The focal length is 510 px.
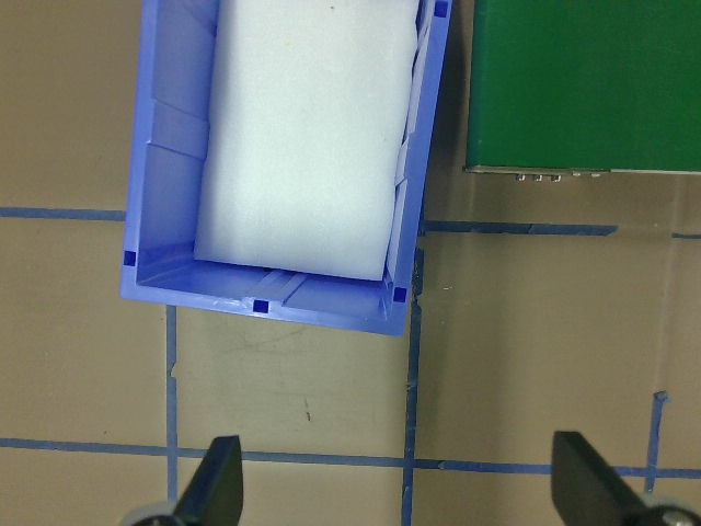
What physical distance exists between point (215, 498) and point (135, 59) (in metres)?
0.469

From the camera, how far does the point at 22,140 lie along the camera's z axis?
19.27 inches

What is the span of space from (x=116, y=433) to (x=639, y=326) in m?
0.529

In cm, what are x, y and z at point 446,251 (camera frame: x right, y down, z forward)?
(8.7, -1.1, 48.1)

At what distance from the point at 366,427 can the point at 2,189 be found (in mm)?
429

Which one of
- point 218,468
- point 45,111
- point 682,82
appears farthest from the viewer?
point 45,111

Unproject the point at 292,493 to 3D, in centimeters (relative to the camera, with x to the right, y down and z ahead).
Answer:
(-6.3, 23.6, 51.9)

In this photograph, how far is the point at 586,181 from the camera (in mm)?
467

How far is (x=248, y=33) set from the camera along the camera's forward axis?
435 millimetres

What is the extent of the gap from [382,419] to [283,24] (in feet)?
1.236

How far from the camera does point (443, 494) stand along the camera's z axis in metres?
0.511

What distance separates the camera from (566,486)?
0.131 metres

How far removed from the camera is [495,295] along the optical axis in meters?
0.484

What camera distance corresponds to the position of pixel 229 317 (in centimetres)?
50.0

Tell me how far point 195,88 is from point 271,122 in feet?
0.220

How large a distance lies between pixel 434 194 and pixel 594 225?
0.496 ft

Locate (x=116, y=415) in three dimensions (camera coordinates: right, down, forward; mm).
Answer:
(-244, 156, 518)

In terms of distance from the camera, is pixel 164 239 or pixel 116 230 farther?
pixel 116 230

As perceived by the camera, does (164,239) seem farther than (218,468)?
Yes

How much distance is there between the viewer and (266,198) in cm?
45.1

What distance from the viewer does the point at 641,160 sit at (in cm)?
39.5

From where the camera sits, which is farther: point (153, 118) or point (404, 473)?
point (404, 473)

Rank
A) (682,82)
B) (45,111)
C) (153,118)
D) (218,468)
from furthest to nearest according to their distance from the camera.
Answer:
(45,111), (682,82), (153,118), (218,468)
